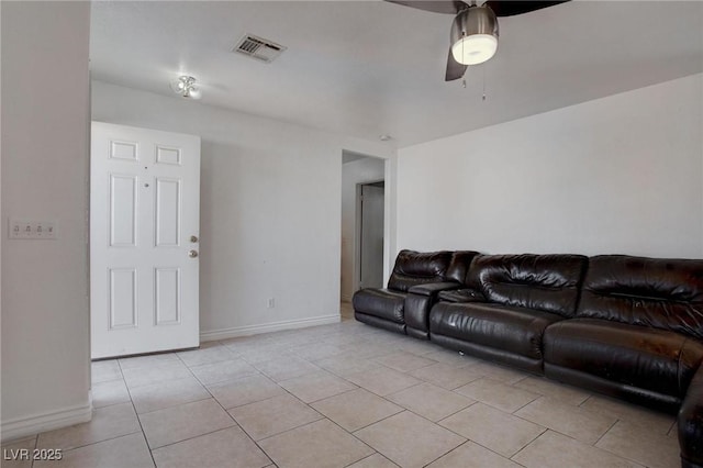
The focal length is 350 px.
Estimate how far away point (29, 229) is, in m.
1.815
